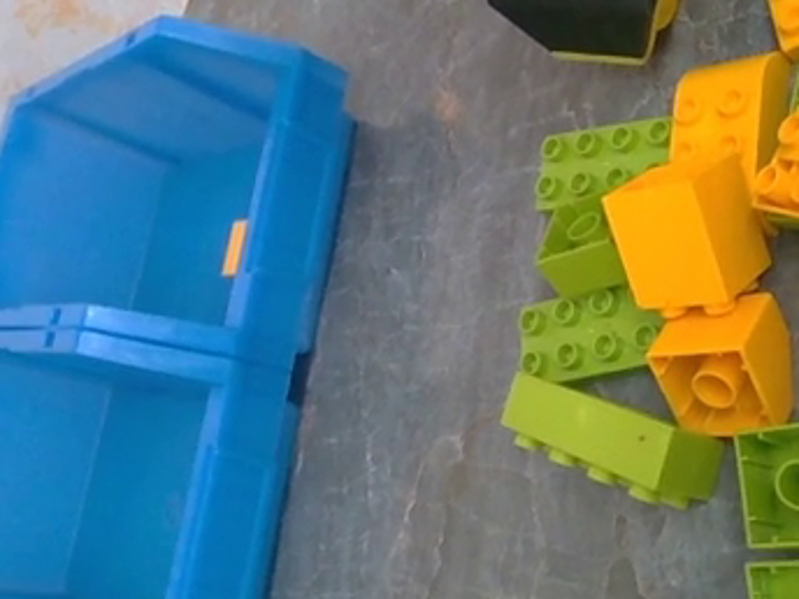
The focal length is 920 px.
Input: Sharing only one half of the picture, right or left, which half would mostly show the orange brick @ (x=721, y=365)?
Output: right
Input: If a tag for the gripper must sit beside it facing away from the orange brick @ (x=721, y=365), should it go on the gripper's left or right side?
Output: left
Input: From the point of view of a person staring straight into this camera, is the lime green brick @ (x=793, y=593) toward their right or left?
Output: left
